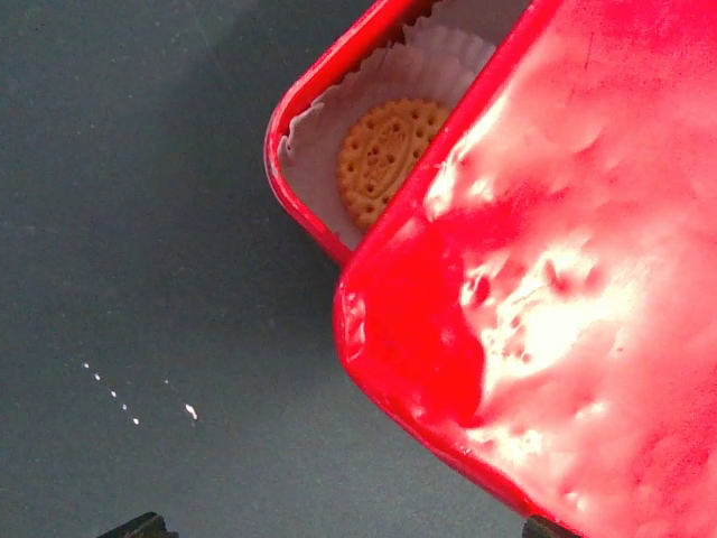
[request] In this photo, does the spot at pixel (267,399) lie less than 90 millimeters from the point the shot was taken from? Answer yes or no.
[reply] no
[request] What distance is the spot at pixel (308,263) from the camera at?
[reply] 173 millimeters
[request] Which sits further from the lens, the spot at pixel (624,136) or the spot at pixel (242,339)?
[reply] the spot at pixel (242,339)
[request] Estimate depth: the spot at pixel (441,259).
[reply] 100 millimeters
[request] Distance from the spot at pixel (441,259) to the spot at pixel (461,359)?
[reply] 21 millimeters
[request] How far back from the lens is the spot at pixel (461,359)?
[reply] 101 millimeters
